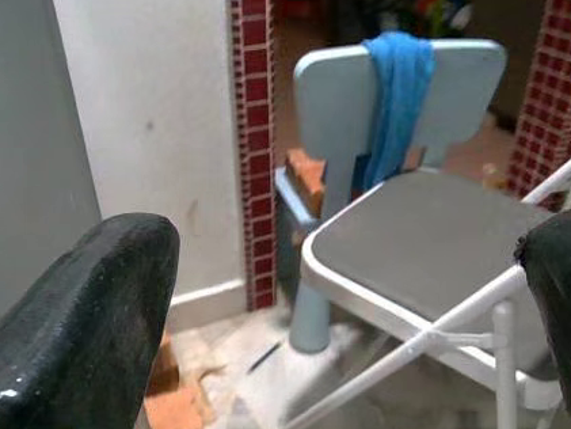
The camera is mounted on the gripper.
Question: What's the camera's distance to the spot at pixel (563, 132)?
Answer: 145.4 cm

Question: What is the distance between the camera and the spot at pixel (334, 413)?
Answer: 100.9 cm

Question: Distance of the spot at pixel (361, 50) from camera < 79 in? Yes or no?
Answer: yes

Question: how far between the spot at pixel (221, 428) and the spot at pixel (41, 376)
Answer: 101.1 cm

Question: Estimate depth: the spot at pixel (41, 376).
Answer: 6.0 cm

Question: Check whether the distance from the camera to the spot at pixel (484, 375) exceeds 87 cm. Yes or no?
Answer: no

